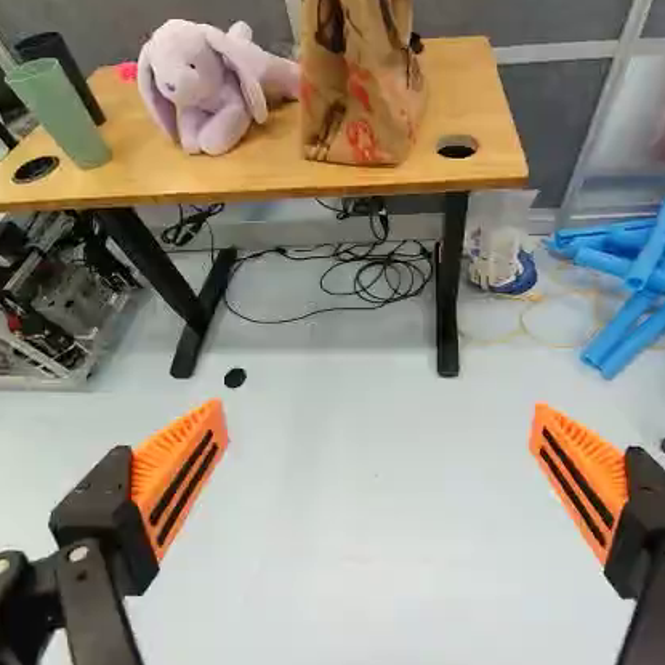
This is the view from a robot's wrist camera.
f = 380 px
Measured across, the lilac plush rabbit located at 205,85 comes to 24 cm.
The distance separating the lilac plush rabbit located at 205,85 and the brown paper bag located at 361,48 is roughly 31 cm.
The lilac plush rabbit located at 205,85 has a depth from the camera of 65 cm.
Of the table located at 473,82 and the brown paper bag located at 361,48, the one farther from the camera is the table.
